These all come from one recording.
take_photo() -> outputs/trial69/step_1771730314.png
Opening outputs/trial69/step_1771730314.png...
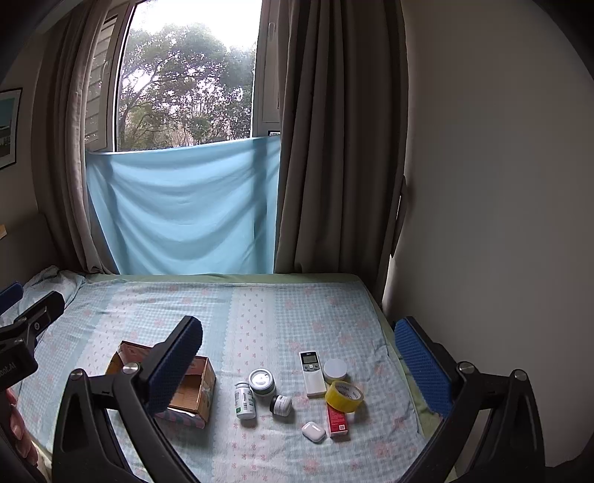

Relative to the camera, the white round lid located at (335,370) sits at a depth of 57.8 cm.
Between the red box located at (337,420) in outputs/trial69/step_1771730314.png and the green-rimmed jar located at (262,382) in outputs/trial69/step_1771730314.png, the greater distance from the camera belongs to the green-rimmed jar.
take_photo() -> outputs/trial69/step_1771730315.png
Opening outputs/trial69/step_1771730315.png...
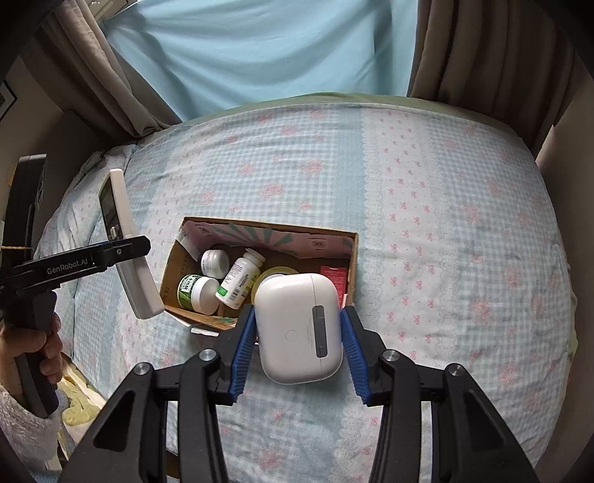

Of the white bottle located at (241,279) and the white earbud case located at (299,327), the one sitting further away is the white bottle.
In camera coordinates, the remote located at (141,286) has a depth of 17.3 cm.
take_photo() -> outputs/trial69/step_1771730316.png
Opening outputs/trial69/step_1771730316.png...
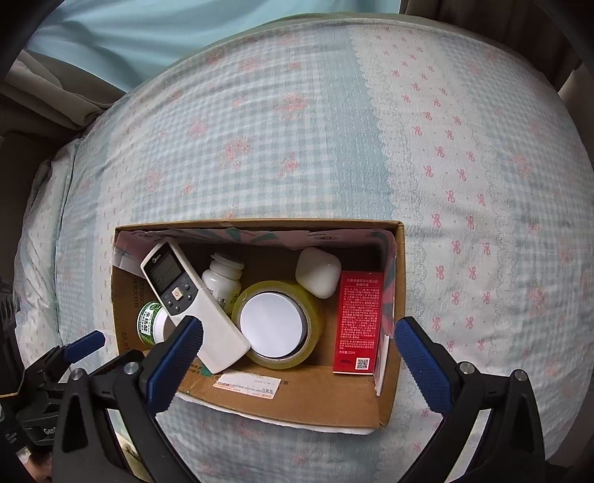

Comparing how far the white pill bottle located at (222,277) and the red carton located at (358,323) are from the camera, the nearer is the red carton.
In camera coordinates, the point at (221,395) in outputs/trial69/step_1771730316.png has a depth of 17.9 cm.
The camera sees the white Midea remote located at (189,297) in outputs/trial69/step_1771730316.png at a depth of 21.9 cm.
